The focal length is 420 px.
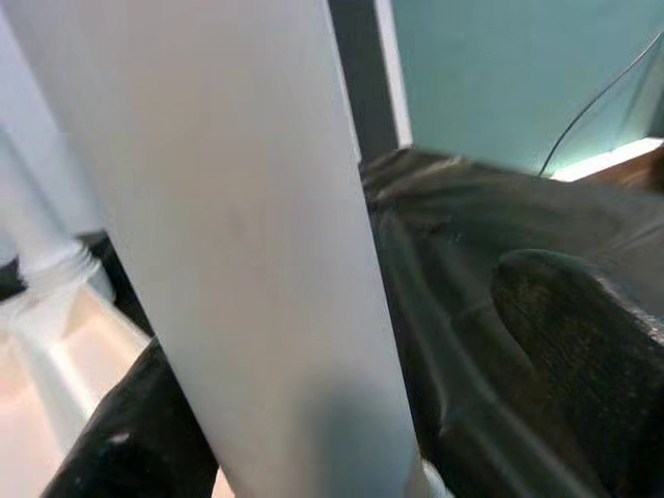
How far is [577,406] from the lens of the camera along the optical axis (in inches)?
2.88

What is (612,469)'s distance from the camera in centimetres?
6.6

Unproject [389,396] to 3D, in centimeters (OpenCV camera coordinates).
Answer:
(1.0, 2.6, 7.1)

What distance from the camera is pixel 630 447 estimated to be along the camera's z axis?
6.2 cm

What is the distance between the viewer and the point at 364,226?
65 mm

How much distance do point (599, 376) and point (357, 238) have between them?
46 mm

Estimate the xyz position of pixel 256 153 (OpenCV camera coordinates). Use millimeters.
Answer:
(-10, -11, 53)

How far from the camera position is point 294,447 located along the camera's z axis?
2.49 inches

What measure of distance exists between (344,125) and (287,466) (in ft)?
0.172

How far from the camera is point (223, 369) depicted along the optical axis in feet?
0.198

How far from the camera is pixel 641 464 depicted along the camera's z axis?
0.060m

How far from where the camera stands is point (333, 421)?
6.3cm

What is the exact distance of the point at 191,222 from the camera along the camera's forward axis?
2.15 inches

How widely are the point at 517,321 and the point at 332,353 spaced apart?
1.84 inches

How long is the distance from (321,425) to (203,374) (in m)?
0.019

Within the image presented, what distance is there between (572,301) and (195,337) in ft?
0.197

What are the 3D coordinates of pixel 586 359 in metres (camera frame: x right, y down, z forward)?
(0.042, 0.019, 0.070)
